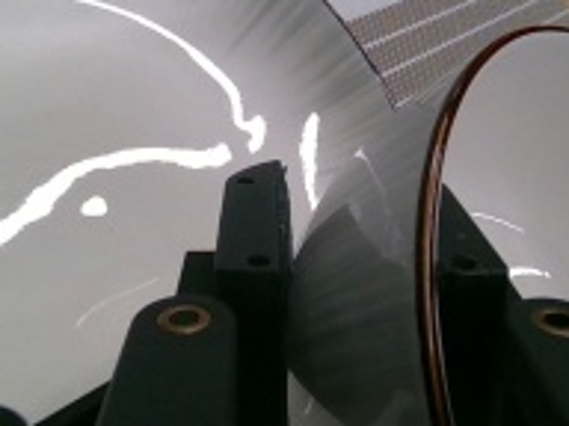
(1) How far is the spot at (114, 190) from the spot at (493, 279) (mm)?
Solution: 118 mm
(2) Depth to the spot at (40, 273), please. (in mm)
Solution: 153 mm
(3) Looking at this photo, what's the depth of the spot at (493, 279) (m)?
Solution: 0.074 m
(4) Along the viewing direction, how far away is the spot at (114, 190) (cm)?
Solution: 16.9 cm
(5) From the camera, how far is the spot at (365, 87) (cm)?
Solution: 19.3 cm
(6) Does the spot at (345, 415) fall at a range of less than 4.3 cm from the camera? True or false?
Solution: False
